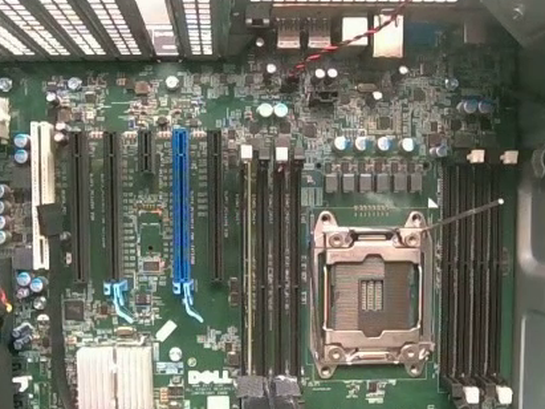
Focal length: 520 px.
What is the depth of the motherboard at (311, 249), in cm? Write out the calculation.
Real size ≈ 31.0 cm
Edges: (15, 267), (512, 238)
Size in pixels = √((512 - 15)² + (267 - 238)²) = 498 px
Distance = focal length · real size / size in pixels = 520 · 31.0 / 498 = 32.4 cm
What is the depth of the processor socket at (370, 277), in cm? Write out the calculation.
Real size ≈ 8.5 cm
Edges: (370, 228), (372, 365)
Size in pixels = √((372 - 370)² + (365 - 228)²) = 137 px
Distance = focal length · real size / size in pixels = 520 · 8.5 / 137 = 32.3 cm
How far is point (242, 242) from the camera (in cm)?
32.2
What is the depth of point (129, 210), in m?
0.32
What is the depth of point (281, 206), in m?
0.32
